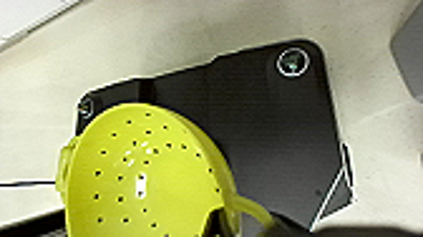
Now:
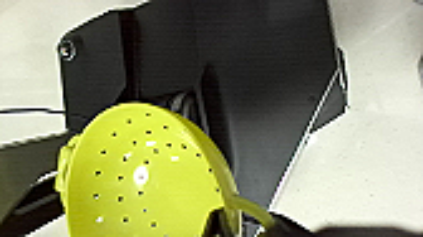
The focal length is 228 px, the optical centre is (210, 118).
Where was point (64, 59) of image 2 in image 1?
[82, 117]
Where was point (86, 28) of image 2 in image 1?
[108, 92]
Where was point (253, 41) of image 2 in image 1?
[261, 127]
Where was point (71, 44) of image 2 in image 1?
[91, 103]
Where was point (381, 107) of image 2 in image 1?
[387, 194]
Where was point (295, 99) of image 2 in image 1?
[301, 190]
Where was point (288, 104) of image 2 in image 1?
[293, 194]
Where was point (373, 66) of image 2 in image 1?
[377, 153]
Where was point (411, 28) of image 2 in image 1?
[412, 122]
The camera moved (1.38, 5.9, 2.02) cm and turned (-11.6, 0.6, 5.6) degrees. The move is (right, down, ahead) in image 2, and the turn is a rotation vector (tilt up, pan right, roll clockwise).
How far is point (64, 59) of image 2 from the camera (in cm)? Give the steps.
Same point in image 1: (82, 117)
Lens distortion: small
Corrected for the turn = (82, 117) rotated by (11.6, -0.6, -5.6) degrees = (75, 83)
Parallax in y = 83 − 59 = 24 px
Pixels from centre = 83 − 118 = -35 px
Depth = (focal length × move down − pixels from centre × move ahead) ÷ parallax = (228 × 5.9 − (-35) × 2.02) ÷ 24 = (1345.2 − (-70.7)) ÷ 24 = 1415.9 ÷ 24 = 59.0 cm
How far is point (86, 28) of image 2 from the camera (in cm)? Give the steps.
Same point in image 1: (108, 92)
Lens distortion: small
Corrected for the turn = (108, 92) rotated by (11.6, -0.6, -5.6) degrees = (96, 54)
Parallax in y = 54 − 28 = 26 px
Pixels from centre = 54 − 118 = -64 px
Depth = (focal length × move down − pixels from centre × move ahead) ÷ parallax = (228 × 5.9 − (-64) × 2.02) ÷ 26 = (1345.2 − (-129.28)) ÷ 26 = 1474.48 ÷ 26 = 56.7 cm
